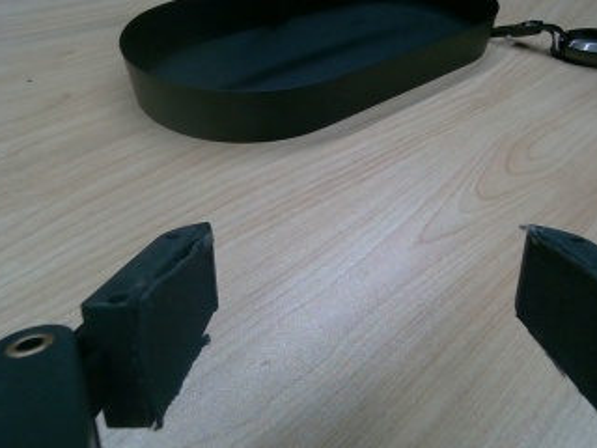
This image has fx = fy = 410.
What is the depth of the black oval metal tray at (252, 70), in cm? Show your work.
True size ≈ 21.1 cm
Edges: (129, 70), (448, 70)
Size in pixels = 448 - 129 = 319 px
Distance = focal length × true size / size in pixels = 410 × 21.1 / 319 = 27.1 cm
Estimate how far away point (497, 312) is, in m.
0.159
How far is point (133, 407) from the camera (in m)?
0.068
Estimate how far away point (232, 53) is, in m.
0.302
